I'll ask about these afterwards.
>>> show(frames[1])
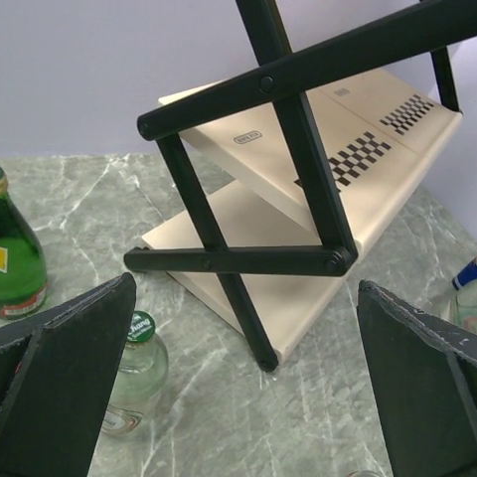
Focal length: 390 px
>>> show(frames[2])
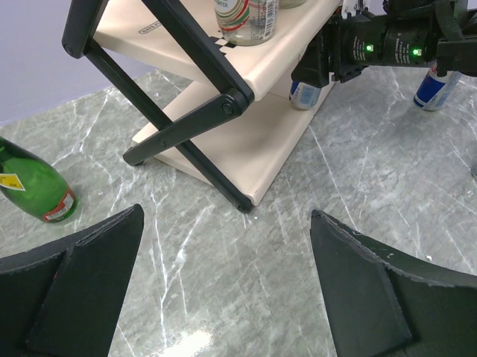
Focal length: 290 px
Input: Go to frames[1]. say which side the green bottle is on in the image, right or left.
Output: Left.
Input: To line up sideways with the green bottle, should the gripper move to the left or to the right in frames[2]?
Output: Left.
